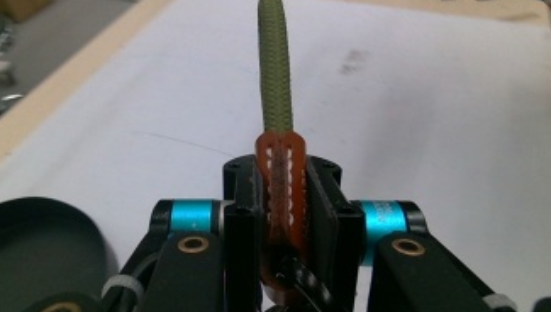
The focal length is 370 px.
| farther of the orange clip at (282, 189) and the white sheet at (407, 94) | white sheet |
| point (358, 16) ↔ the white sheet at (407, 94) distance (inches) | 6.6 |
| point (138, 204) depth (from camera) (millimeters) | 311 |
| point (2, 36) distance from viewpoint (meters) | 0.919 |
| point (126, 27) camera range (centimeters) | 54.7 |
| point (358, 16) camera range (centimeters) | 51.3 |
